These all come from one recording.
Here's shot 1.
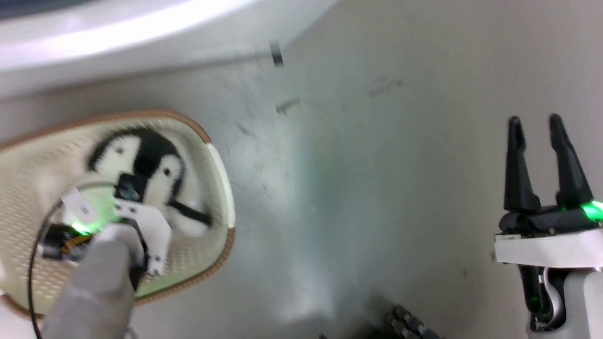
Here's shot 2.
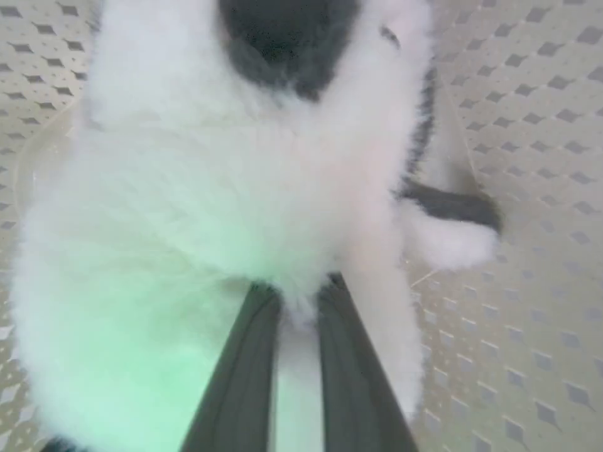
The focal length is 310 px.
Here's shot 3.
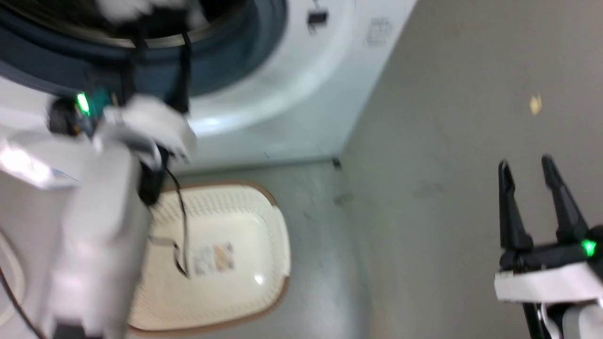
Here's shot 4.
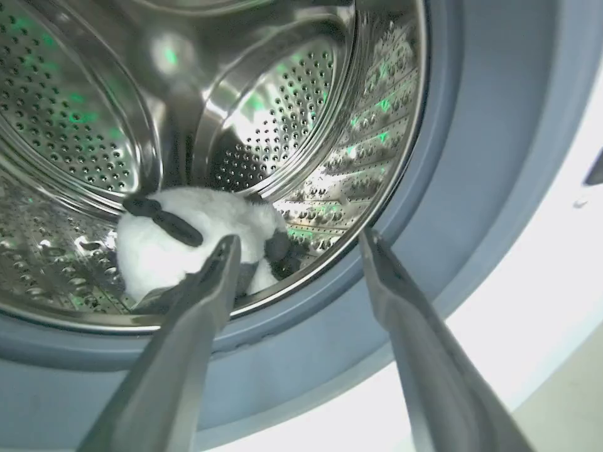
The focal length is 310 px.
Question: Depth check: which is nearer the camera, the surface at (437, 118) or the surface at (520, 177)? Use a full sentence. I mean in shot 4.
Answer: Checking the surface at (437, 118) against the surface at (520, 177), the one with less depth is the surface at (520, 177).

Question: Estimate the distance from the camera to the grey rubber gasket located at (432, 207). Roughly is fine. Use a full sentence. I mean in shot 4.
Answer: From the lens, the grey rubber gasket located at (432, 207) is about 0.20 m away.

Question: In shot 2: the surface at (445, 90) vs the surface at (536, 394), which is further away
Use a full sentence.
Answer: From the camera's viewpoint, the farther of the surface at (445, 90) and the surface at (536, 394) is the surface at (445, 90).

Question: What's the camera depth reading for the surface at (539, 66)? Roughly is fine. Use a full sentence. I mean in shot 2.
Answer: Along the camera's viewing axis, the surface at (539, 66) is 0.12 m out.

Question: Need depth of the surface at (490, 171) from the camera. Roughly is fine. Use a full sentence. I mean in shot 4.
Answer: Seen from the camera, the surface at (490, 171) lies at a depth of 0.16 m.

